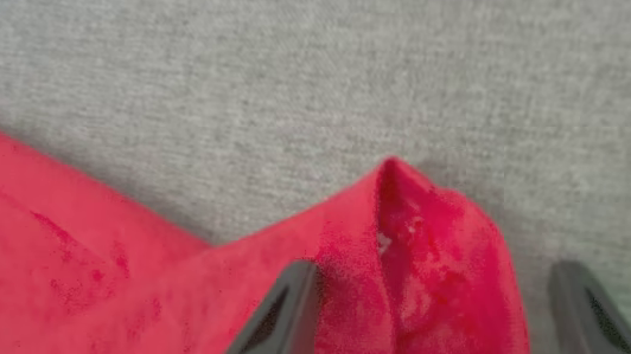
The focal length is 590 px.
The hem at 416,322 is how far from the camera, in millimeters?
Roughly 103 millimeters.
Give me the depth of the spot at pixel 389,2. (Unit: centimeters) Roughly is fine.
Roughly 12 centimeters.
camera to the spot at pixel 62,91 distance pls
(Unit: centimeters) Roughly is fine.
Roughly 16 centimeters.
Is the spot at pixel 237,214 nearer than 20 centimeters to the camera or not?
Yes.
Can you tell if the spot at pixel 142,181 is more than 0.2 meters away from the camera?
No.
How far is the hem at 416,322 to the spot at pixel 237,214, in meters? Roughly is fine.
Roughly 0.05 meters.
